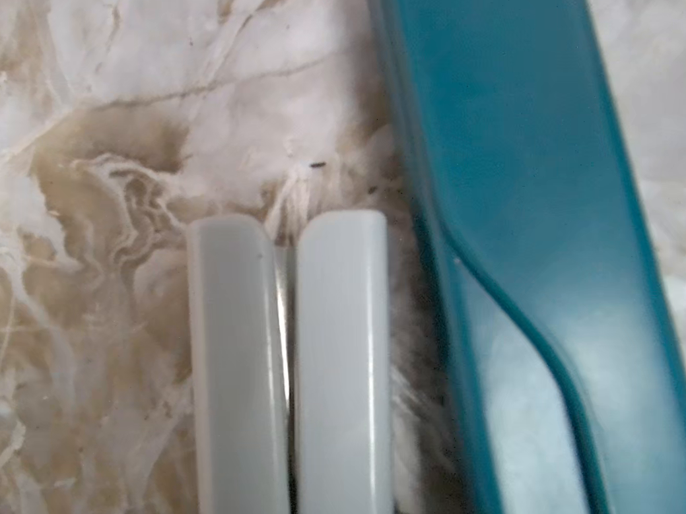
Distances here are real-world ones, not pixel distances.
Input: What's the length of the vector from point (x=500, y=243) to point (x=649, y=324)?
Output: About 2.4 cm
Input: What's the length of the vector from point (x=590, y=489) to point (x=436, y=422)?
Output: About 3.2 cm
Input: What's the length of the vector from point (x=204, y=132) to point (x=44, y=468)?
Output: About 9.0 cm
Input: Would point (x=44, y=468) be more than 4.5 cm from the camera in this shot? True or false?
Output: True
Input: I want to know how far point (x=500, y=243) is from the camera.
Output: About 7.7 cm
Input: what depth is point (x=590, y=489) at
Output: About 7.2 cm
